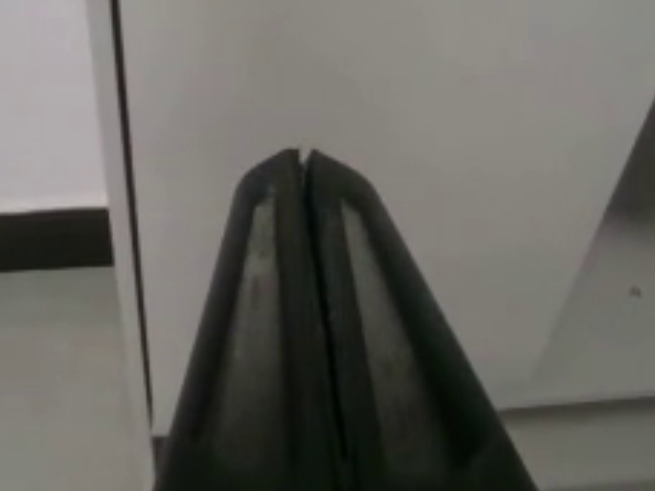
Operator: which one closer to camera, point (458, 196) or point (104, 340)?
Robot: point (458, 196)
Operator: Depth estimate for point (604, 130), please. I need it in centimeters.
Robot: 38.5
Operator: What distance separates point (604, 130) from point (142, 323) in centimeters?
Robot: 21.3
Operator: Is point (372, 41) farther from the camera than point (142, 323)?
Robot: Nope
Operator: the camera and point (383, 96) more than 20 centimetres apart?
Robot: Yep
